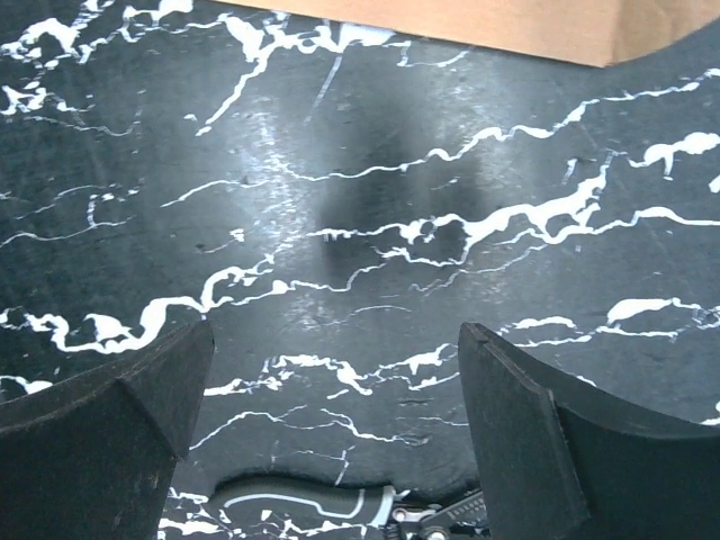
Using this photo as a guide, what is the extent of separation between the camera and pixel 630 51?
0.186 metres

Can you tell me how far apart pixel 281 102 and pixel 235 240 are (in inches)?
2.65

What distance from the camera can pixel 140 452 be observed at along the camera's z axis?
0.098m

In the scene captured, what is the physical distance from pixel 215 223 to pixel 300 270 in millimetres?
47

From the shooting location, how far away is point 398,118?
21.1 cm

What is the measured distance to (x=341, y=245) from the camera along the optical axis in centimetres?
23.0

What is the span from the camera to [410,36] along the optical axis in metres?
0.202

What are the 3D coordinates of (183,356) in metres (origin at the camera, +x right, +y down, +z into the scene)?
(-0.045, 0.022, 0.124)

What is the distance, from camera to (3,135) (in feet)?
0.758

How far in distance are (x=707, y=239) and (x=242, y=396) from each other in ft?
0.769

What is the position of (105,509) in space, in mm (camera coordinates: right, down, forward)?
(-45, 42, 85)

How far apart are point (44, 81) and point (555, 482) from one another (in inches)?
10.13

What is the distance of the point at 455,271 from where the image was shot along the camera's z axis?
22.8 centimetres

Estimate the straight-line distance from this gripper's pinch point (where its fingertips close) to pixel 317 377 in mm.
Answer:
109

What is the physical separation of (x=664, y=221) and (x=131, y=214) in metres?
0.246

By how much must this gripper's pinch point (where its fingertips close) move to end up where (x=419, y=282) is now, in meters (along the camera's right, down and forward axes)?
(0.037, -0.013, 0.082)

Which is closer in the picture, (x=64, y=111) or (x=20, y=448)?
(x=20, y=448)

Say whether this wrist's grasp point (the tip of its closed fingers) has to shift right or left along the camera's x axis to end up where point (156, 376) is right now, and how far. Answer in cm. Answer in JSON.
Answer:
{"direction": "left", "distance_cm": 3.6}

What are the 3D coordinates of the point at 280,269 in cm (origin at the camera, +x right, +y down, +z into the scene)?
(-3.8, 0.0, 23.6)

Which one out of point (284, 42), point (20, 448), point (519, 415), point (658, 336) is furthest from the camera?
point (658, 336)

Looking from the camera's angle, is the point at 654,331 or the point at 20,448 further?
the point at 654,331

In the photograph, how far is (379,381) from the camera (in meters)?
0.248

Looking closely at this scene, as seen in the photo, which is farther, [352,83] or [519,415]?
[352,83]

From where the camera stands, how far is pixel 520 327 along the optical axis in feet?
0.764

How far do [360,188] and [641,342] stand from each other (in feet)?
0.495

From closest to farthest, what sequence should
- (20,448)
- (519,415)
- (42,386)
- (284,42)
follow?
(20,448), (519,415), (284,42), (42,386)

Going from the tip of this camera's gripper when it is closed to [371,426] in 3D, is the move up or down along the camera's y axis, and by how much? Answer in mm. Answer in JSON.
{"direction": "down", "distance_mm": 64}
